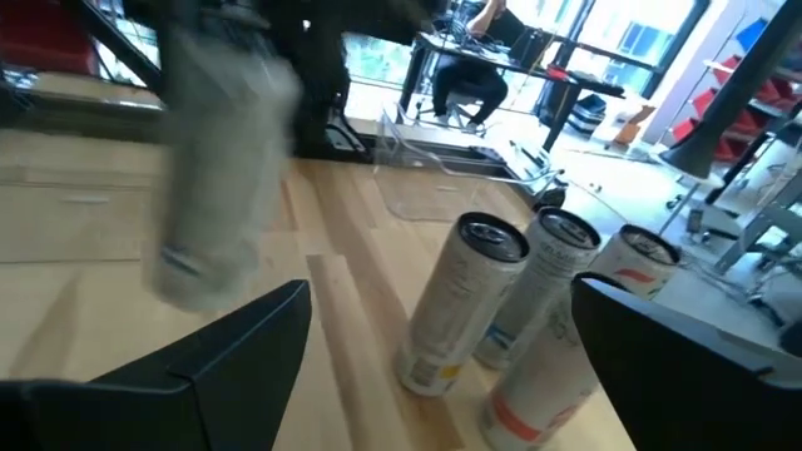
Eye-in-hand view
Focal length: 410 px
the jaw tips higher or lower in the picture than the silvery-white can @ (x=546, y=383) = Higher
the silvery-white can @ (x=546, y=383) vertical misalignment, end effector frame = Down by 14 cm
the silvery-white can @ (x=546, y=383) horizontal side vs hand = Right
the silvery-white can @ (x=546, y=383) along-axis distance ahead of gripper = 12 cm
